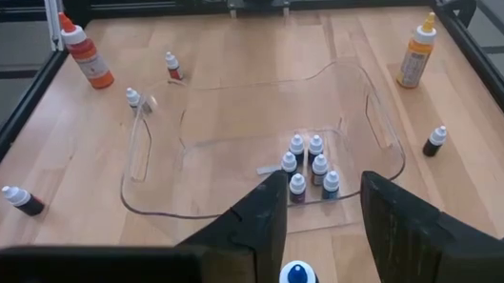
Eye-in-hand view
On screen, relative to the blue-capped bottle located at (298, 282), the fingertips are higher.
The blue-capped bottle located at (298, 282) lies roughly 146 millimeters from the fingertips.
